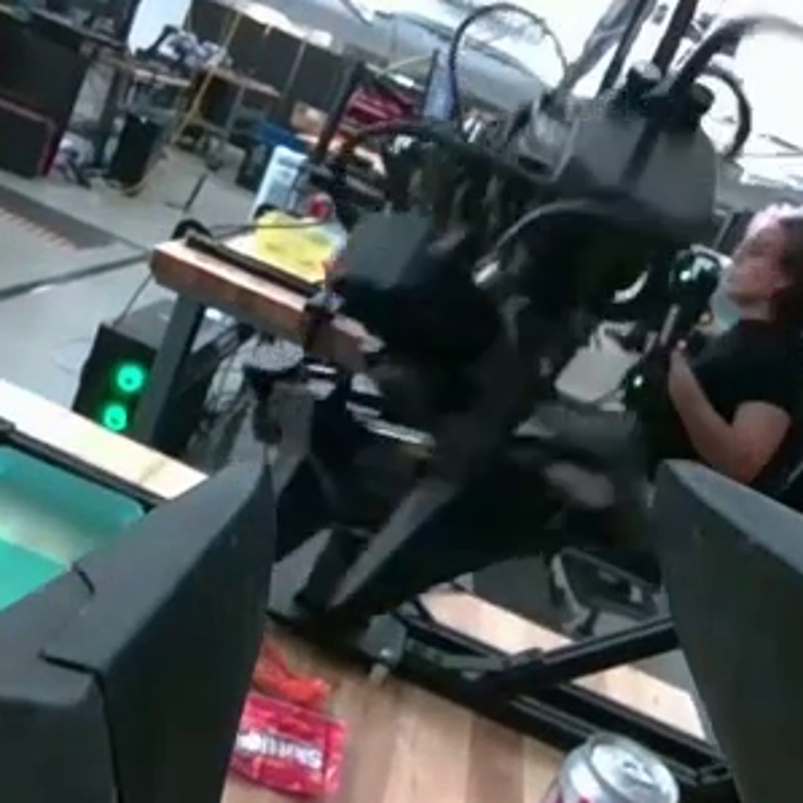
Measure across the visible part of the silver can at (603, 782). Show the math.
Physical size ≈ 6.7 cm
Edge pixels: (554, 782), (675, 782)
Size in the image = 675 − 554 = 121 px
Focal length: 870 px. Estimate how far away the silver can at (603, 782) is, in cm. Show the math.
Distance = focal length × physical size / size in the image = 870 × 6.7 / 121 = 48.2 cm
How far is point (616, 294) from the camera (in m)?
0.35
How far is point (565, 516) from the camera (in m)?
0.32
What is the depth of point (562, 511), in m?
0.31
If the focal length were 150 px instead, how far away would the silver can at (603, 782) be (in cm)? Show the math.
Distance = focal length × physical size / size in the image = 150 × 6.7 / 121 = 8.3 cm
